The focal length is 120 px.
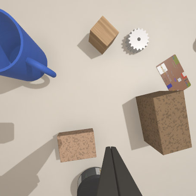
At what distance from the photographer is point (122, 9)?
26.9 centimetres

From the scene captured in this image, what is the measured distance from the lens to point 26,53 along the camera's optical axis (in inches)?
6.08

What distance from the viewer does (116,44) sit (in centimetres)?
27.0

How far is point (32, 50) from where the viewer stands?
0.171 metres

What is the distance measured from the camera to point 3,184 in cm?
24.4

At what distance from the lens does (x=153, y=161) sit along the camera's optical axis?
0.971 ft

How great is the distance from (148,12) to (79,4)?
153 millimetres

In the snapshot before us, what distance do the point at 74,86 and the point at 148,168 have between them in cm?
27.3

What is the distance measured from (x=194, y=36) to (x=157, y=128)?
241 millimetres

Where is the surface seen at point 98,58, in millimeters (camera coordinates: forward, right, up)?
(265, 1, 87)

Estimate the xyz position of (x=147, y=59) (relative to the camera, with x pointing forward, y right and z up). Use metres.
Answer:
(0.282, 0.113, 0.088)

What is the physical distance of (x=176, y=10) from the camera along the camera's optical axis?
28.8 cm

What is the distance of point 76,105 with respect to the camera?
26.2 cm

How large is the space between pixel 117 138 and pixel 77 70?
184mm

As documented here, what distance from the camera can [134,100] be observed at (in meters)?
0.282

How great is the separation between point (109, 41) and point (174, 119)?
0.186m

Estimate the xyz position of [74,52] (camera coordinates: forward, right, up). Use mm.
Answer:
(257, -51, 100)
